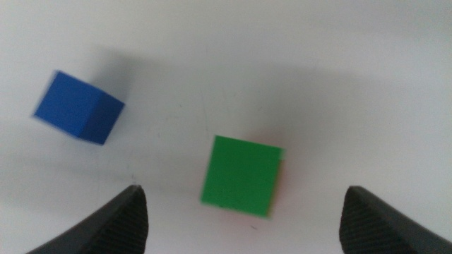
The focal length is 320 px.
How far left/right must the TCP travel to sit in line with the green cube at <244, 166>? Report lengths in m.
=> Something like 0.005 m right.
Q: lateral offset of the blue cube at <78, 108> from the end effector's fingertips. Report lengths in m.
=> Close to 0.143 m left.
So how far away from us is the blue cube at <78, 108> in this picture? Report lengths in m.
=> About 0.293 m.
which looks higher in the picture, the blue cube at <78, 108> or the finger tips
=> The blue cube at <78, 108> is higher in the picture.
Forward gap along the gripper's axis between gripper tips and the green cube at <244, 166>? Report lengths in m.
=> Approximately 0.098 m.
